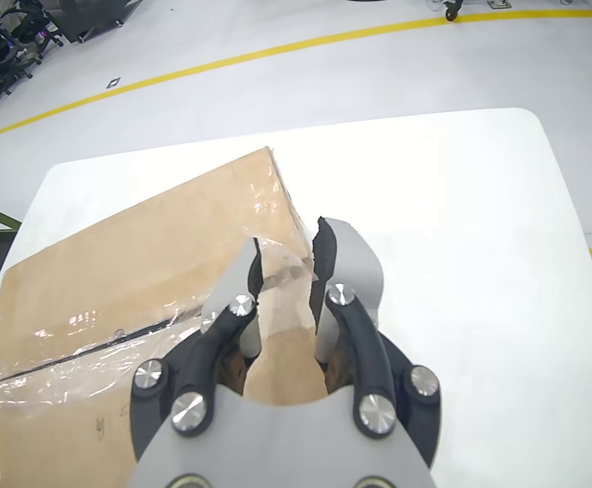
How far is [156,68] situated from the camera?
200.9 cm

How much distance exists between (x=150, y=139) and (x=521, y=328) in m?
2.000

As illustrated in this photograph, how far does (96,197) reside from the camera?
488 millimetres

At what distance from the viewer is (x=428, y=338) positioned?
0.916 feet

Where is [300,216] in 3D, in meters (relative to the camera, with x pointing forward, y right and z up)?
(0.373, 0.003, 0.041)

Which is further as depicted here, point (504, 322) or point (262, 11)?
point (262, 11)

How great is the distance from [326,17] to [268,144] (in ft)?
6.606

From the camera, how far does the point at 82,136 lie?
1.848 metres

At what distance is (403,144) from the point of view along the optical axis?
379 mm

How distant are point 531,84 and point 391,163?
1.441 m

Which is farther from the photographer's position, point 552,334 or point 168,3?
point 168,3

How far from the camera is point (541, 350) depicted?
24.9 centimetres

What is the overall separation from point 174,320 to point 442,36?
79.63 inches

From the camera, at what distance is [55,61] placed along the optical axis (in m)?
2.782

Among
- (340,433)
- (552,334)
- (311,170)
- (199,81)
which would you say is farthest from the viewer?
(199,81)

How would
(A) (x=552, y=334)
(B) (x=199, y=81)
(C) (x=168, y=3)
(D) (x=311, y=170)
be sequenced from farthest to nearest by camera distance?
(C) (x=168, y=3) → (B) (x=199, y=81) → (D) (x=311, y=170) → (A) (x=552, y=334)

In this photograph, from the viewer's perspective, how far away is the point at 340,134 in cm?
41.4

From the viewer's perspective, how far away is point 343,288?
9.1 cm

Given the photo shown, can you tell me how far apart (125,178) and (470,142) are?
620 mm

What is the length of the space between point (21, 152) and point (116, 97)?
3.458 ft

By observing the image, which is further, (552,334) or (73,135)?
(73,135)

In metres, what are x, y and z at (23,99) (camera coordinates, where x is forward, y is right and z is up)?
(2.537, -3.169, 1.683)

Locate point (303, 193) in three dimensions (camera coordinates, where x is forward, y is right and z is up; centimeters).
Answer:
(38.8, 0.7, 7.8)
